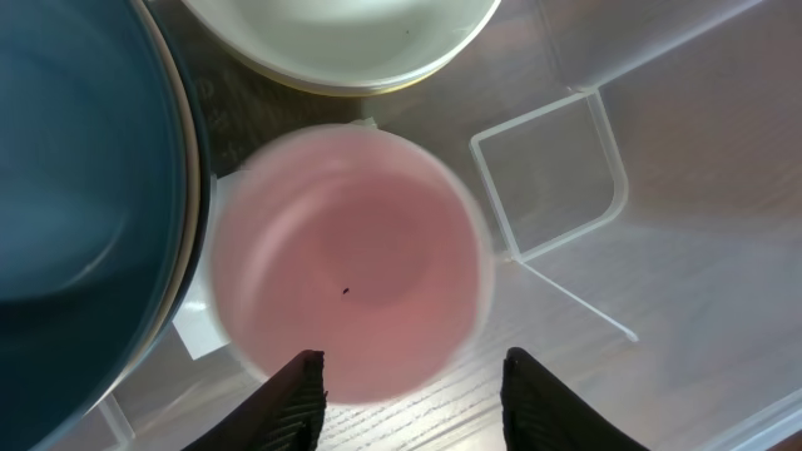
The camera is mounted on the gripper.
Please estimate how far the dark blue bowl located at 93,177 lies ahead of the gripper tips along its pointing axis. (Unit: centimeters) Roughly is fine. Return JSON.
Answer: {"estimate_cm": 7}
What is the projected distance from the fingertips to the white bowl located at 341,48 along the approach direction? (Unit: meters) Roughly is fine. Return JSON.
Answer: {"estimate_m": 0.12}
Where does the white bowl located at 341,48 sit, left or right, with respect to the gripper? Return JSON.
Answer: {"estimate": "left"}
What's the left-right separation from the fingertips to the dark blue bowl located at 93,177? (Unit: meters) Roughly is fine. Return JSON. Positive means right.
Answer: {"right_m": -0.11}
